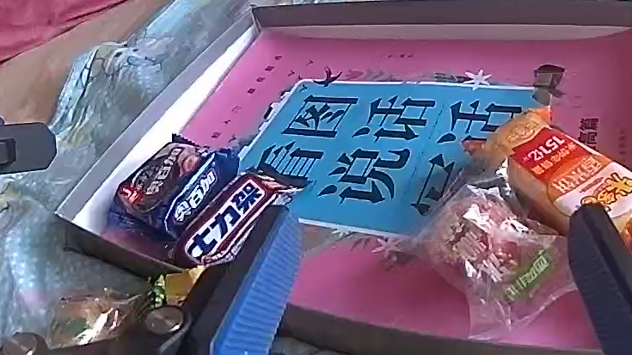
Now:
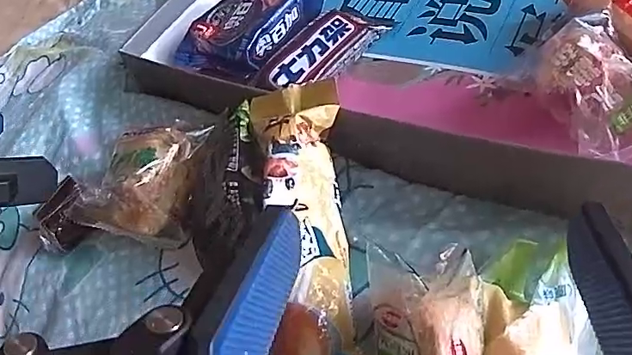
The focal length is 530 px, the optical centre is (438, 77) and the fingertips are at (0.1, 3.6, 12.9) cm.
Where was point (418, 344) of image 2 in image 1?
out of view
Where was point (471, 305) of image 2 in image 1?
out of view
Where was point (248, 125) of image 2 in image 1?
[163, 301]
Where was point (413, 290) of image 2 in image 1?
out of view
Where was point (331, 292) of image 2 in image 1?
out of view
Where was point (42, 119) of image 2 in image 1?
out of view
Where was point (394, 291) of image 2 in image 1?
out of view
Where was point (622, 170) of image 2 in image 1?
[508, 348]
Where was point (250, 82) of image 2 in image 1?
[167, 254]
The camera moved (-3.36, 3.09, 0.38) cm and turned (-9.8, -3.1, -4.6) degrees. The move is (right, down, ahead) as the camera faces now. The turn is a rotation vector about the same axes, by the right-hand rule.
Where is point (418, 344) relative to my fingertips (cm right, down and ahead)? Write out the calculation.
Match in image 1: out of view, so can't triangulate
Depth ≈ 12.6 cm
Right of the camera ≈ -0.5 cm
Down from the camera ≈ 7.0 cm
Offset = (right, down, depth) - fingertips = (-0.5, 7.0, 12.6) - (0.1, 3.6, 12.9) = (-0.6, 3.4, -0.3) cm
If I closed now, would that point be between the fingertips? no
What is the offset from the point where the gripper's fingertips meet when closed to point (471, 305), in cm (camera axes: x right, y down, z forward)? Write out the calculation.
Match in image 1: out of view, so can't triangulate
Depth ≈ 13.9 cm
Right of the camera ≈ 0.9 cm
Down from the camera ≈ 6.4 cm
Offset = (right, down, depth) - fingertips = (0.9, 6.4, 13.9) - (0.1, 3.6, 12.9) = (0.8, 2.8, 1.0) cm
If I closed now, would that point be between the fingertips? no
